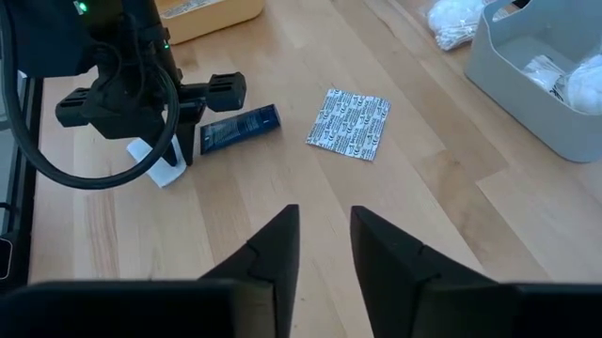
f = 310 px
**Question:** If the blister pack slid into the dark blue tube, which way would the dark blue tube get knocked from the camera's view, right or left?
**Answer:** Left.

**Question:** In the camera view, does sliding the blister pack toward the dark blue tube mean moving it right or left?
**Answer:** Left.

